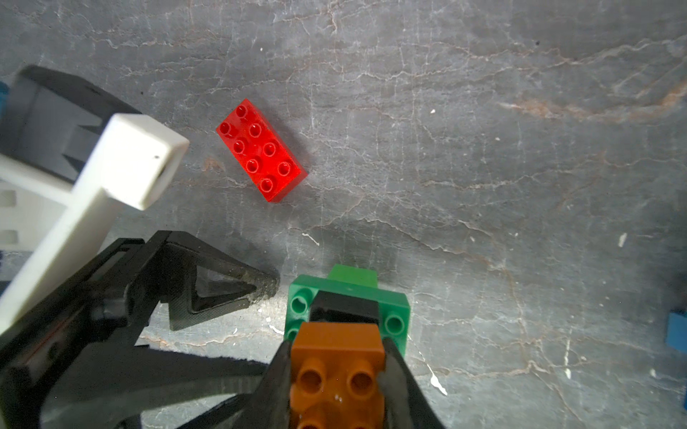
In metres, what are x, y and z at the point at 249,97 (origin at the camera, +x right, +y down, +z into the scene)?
(-0.069, -0.085, 0.189)

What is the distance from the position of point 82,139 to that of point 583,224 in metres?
0.265

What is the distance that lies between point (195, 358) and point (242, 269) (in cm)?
7.8

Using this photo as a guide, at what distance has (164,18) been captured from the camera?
0.198m

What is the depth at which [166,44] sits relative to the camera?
19.8 centimetres

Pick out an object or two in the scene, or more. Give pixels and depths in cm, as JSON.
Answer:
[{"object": "red oblong brick", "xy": [262, 149], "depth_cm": 16.9}, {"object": "orange brick", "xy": [336, 375], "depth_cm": 7.9}]

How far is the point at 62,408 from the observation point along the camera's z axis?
0.068m

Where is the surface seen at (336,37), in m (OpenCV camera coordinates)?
(0.000, -0.122, 0.178)

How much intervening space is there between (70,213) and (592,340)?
0.289 metres

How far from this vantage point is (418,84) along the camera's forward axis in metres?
0.171

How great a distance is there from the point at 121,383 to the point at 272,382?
0.052m

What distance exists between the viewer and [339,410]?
0.076m

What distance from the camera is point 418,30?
0.170m

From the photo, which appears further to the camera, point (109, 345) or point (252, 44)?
point (252, 44)

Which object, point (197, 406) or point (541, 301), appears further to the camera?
point (197, 406)

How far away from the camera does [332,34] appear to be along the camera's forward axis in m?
0.179

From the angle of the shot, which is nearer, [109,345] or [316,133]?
[109,345]

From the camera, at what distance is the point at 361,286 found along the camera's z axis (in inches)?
5.35
